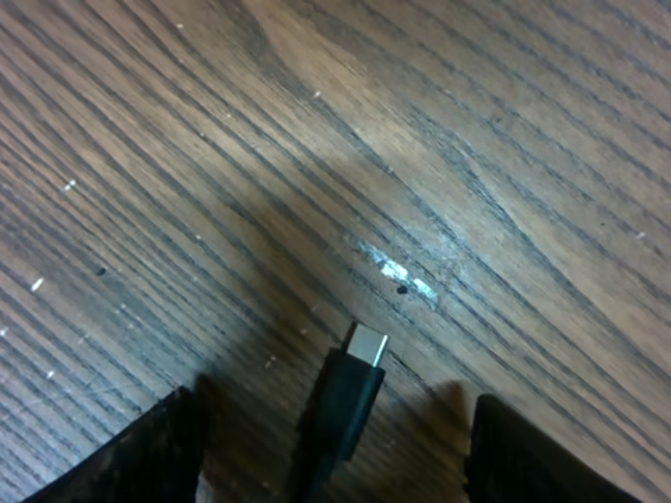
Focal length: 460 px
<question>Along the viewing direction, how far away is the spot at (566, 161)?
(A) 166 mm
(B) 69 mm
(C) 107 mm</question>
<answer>(C)</answer>
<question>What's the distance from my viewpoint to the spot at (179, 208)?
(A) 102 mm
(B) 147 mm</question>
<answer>(A)</answer>
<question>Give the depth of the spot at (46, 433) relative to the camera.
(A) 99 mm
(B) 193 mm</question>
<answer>(A)</answer>
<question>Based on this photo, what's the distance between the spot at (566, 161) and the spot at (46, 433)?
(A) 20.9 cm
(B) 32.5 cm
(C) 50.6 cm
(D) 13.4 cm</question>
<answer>(D)</answer>
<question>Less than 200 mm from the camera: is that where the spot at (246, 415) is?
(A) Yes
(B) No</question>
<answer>(A)</answer>
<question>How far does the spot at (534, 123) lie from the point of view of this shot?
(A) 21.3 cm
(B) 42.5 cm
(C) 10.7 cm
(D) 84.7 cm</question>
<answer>(C)</answer>
